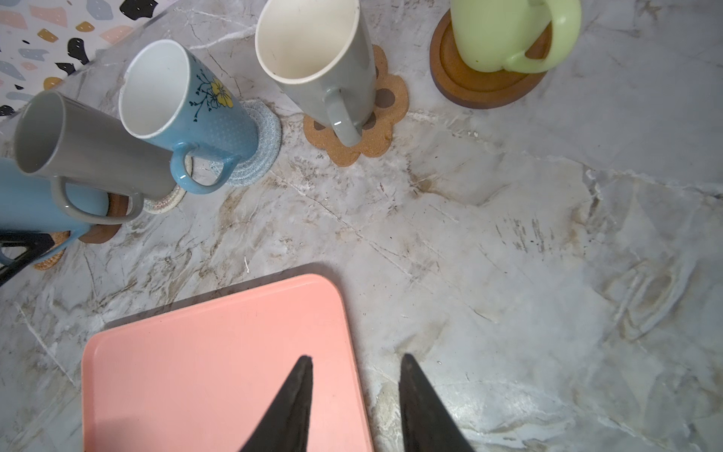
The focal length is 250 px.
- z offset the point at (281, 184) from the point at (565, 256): 9.0 centimetres.
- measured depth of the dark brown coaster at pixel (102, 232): 36.5 centimetres.
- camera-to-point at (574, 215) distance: 20.8 centimetres.
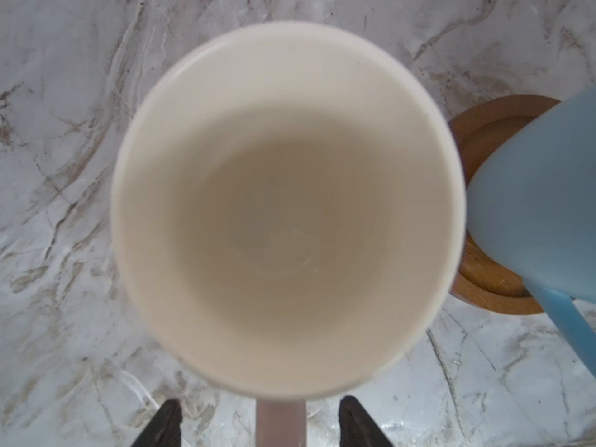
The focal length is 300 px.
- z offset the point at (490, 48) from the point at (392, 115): 11.3 centimetres.
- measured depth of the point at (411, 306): 7.6 centimetres.
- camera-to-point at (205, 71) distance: 7.4 centimetres.
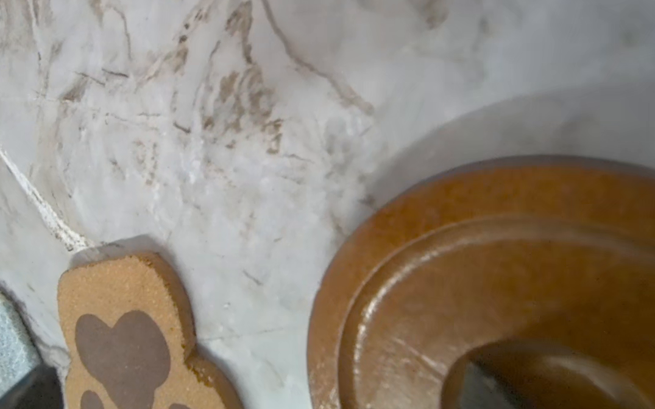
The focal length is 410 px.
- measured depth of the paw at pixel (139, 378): 16.8 centimetres.
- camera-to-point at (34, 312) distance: 21.8 centimetres.
